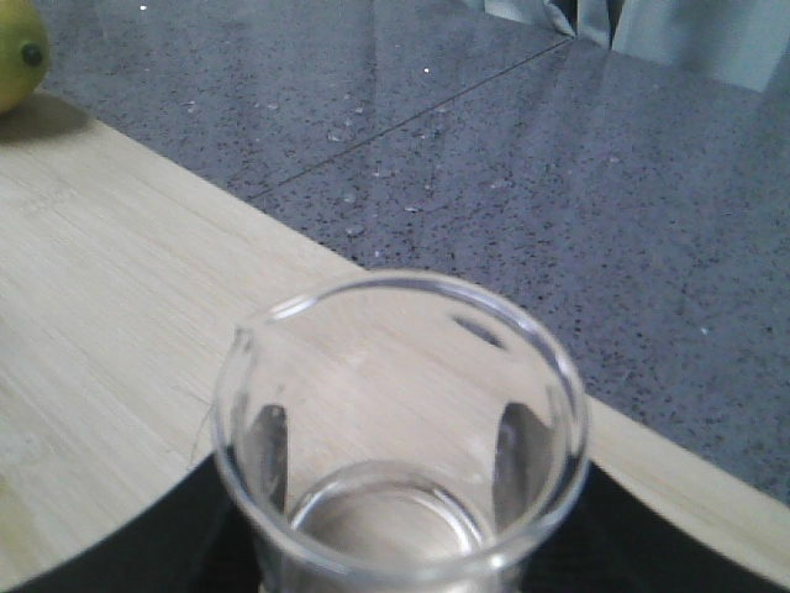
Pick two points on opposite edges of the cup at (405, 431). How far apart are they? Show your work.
Actual size ≈ 5.3 cm
Edge pixels: (212, 431), (586, 431)
Size in the image = 586 - 212 = 374 px
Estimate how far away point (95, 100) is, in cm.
31.4
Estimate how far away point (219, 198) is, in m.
0.221
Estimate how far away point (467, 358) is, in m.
0.109
